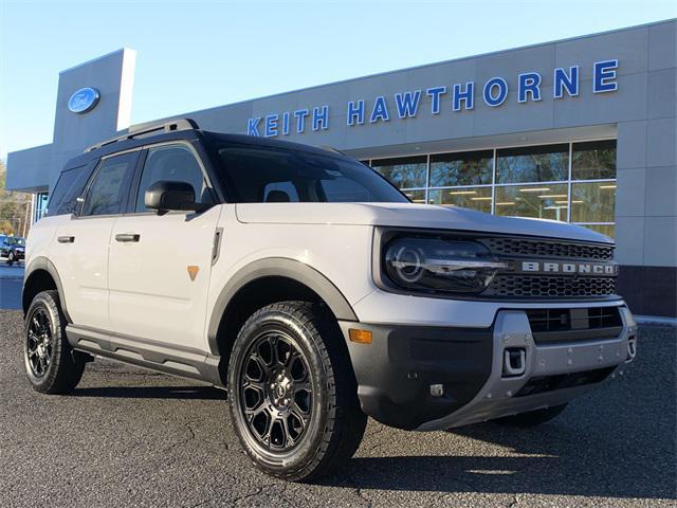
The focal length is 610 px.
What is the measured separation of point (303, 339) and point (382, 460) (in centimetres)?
98

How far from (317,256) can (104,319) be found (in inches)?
83.1

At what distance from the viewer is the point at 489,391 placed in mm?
2643

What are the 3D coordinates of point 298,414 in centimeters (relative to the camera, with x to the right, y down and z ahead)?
(-20, 79, 299)

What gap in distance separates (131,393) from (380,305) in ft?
10.1

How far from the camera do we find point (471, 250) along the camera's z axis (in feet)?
9.18

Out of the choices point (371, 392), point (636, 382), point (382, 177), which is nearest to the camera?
point (371, 392)

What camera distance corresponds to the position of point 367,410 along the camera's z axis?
2717 millimetres

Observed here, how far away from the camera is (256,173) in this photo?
3.96 meters

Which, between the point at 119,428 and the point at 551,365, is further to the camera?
the point at 119,428

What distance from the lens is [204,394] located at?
4.97 metres

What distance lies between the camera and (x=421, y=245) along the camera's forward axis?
109 inches

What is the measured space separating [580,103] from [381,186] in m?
11.9

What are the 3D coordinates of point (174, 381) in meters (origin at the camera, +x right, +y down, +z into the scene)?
(-1.49, 1.16, 5.50)

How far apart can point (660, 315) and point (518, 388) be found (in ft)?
41.2

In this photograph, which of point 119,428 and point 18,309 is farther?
point 18,309

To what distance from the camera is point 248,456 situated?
3.25m

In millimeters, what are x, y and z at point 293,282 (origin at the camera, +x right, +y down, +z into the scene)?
(-233, 145, 3131)

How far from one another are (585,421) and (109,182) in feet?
13.3

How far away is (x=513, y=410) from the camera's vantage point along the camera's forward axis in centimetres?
296

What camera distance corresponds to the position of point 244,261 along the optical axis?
328cm

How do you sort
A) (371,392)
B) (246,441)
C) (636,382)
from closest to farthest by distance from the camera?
(371,392) → (246,441) → (636,382)

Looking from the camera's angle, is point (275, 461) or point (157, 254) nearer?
point (275, 461)
